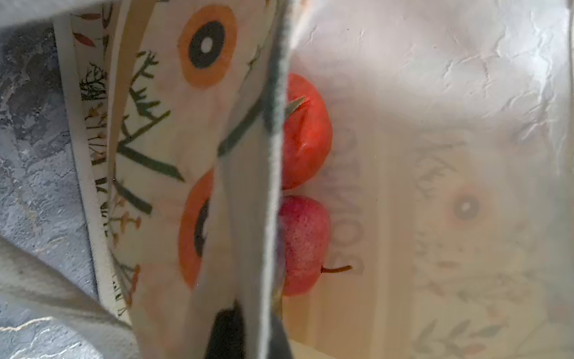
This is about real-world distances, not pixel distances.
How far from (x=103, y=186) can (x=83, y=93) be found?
60mm

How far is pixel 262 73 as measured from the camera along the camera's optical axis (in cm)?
7.0

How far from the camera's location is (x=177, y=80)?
0.138 m

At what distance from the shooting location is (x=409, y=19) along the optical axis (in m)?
0.273

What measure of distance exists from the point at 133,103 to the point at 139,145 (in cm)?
1.6

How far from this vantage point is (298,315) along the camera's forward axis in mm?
309

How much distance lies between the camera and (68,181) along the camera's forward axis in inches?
11.39

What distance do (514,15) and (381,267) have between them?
162 mm

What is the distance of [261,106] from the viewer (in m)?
0.073

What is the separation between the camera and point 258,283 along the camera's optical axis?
0.080 metres

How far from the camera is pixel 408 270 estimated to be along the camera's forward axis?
0.299 meters

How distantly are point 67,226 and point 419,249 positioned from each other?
0.230 metres

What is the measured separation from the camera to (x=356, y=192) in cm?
32.5

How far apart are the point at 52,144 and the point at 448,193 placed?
258 mm

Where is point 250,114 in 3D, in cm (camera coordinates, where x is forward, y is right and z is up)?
(7.7, -0.7, 1.1)

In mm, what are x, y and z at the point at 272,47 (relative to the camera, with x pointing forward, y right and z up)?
(67, -2, 19)

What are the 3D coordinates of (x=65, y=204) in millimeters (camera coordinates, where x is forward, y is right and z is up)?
(289, -146, -14)

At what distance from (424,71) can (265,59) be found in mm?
246
